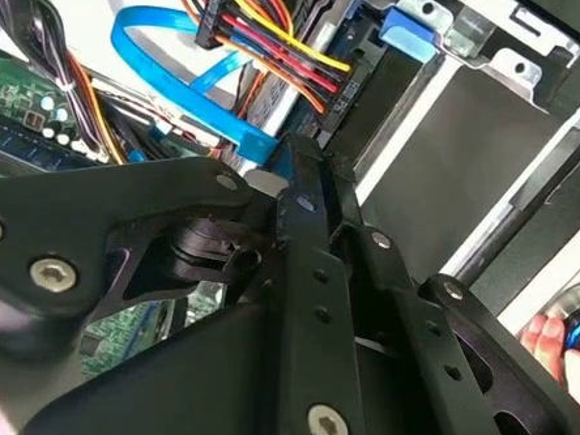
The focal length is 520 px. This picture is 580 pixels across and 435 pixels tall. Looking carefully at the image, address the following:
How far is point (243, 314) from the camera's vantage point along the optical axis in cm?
8.5

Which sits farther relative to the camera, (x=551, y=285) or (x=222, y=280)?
(x=551, y=285)

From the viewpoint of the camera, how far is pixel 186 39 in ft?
1.00

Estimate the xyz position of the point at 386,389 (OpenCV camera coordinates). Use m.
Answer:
(0.015, 0.028, 0.084)

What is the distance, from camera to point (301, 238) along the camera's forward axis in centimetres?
10.3

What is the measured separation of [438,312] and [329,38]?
0.10 metres

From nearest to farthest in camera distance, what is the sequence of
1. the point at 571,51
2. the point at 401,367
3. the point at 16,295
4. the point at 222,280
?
1. the point at 16,295
2. the point at 401,367
3. the point at 222,280
4. the point at 571,51

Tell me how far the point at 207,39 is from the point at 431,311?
0.371ft

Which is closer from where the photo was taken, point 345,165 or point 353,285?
point 353,285

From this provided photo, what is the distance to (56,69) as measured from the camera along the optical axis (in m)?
0.23

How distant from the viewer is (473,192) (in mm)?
219

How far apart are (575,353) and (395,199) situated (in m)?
0.20

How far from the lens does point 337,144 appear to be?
6.96 inches

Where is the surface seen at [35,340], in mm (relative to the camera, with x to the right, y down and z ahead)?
(-33, 16, 66)

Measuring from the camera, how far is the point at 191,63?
312 mm

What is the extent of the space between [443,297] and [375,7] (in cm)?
9.0

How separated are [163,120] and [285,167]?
0.14m

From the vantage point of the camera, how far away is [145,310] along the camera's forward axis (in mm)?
386

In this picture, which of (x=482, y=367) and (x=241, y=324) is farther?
(x=482, y=367)

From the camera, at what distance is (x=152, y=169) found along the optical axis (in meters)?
0.10

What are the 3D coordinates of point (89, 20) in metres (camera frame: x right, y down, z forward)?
(-0.118, -0.116, 0.296)

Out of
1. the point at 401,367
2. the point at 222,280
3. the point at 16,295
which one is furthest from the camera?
the point at 222,280

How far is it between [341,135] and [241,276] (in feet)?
0.26
